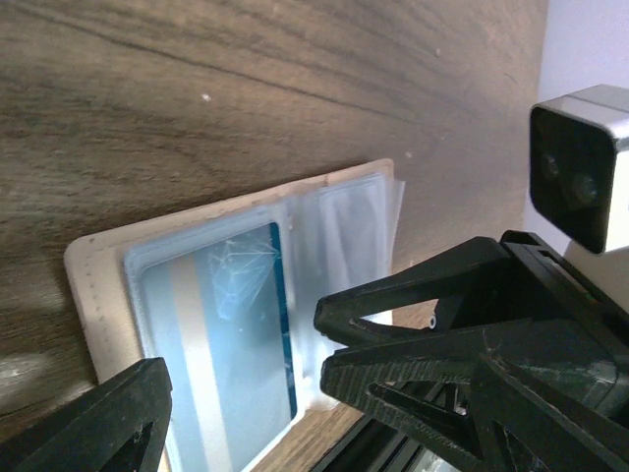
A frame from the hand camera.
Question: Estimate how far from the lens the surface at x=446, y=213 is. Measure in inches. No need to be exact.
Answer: 12in.

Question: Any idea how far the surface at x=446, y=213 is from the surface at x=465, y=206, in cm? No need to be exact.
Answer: 5cm.

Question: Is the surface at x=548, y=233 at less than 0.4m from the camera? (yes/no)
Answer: No.

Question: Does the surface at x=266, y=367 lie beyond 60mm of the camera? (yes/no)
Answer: Yes.

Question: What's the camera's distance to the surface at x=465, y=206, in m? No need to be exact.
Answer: 0.35m.

